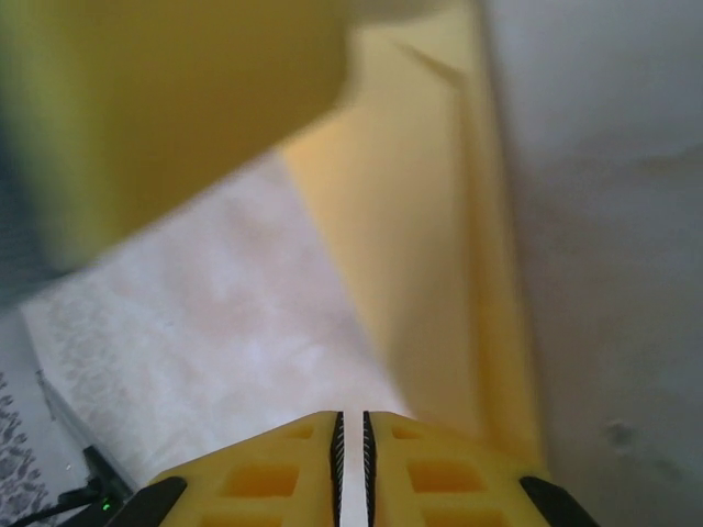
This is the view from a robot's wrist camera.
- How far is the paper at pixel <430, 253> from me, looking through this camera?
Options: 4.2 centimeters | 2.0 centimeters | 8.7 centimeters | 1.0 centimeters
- 8.7 centimeters
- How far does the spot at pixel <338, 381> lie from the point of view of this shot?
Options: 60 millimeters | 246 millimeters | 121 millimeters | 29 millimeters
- 121 millimeters
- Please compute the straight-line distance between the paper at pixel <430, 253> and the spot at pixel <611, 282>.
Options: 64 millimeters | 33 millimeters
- 33 millimeters
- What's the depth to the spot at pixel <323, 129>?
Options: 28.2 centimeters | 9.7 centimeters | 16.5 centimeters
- 9.7 centimeters
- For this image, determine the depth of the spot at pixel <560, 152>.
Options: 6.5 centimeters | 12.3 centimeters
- 6.5 centimeters
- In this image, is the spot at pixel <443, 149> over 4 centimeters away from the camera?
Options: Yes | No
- Yes
